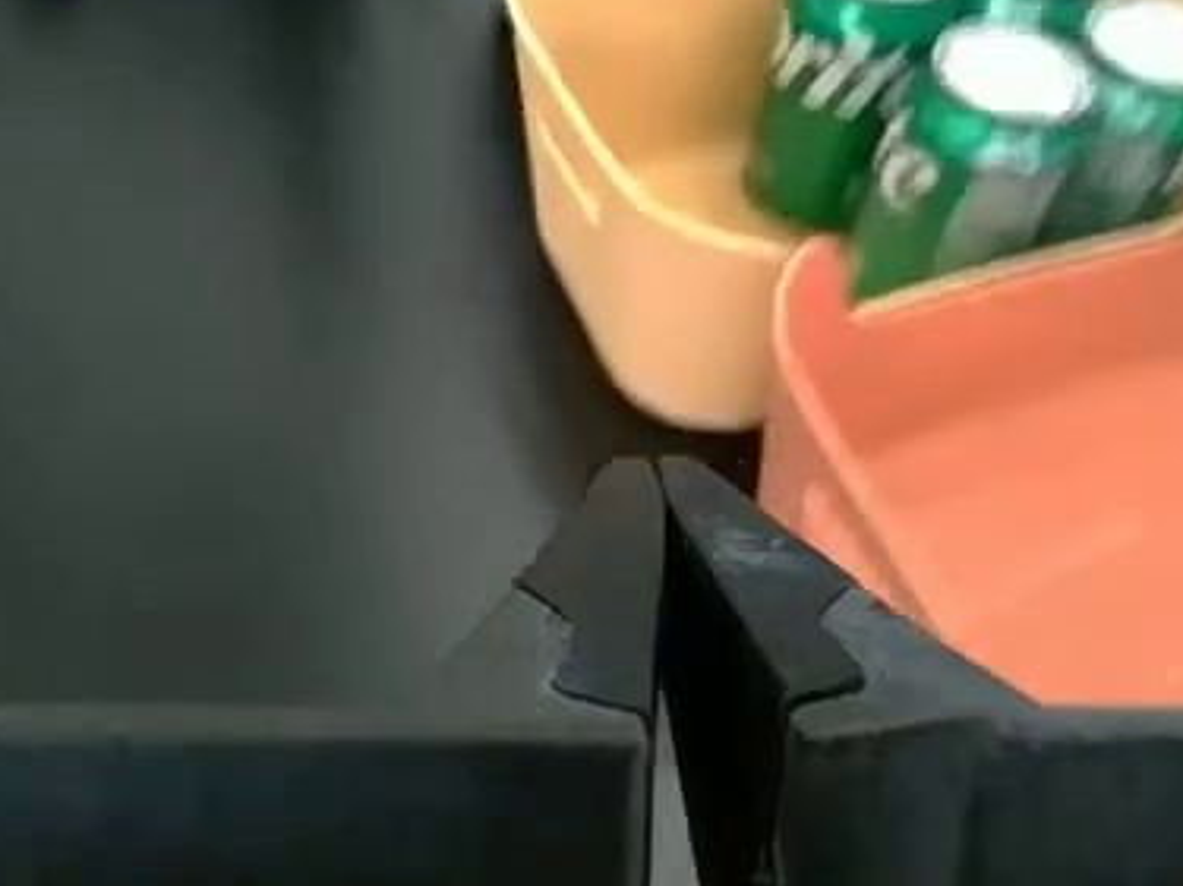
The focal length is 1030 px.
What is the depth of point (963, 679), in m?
0.063
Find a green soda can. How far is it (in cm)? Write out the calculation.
Pixel: (982, 146)
Edge pixels: (887, 135), (1046, 212)
Span in the image = sqrt((1046 - 887)^2 + (212 - 135)^2) = 177 px
True span ≈ 5.9 cm
Depth = focal length * true span / span in the image = 1030 * 5.9 / 177 = 34.3 cm
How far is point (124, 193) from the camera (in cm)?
46.5
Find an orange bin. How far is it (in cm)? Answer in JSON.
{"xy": [1162, 455], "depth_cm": 38.9}
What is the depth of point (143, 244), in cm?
44.4
